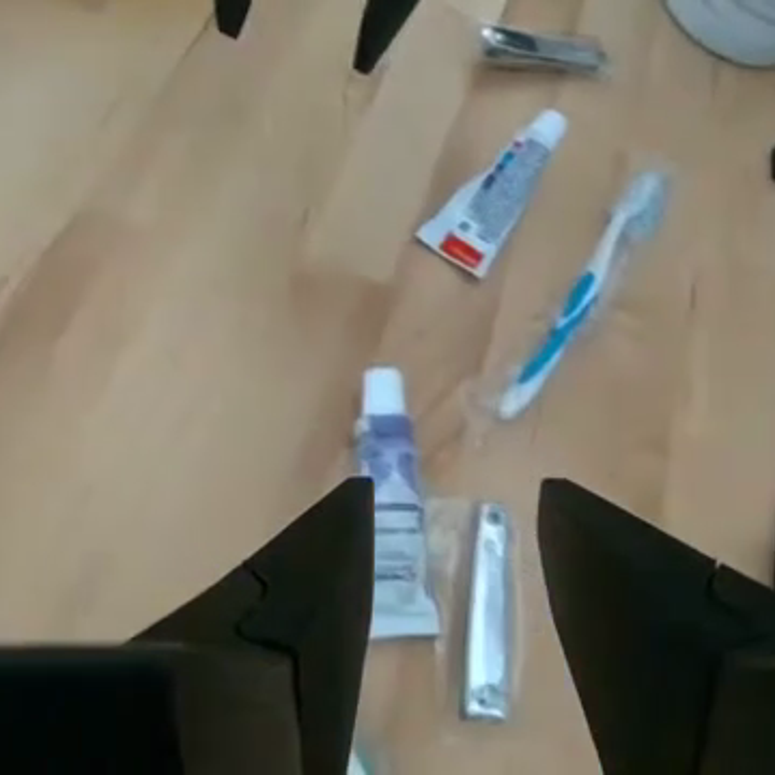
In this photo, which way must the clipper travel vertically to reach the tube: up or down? up
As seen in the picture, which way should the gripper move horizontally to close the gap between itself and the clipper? right
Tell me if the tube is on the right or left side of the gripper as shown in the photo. left
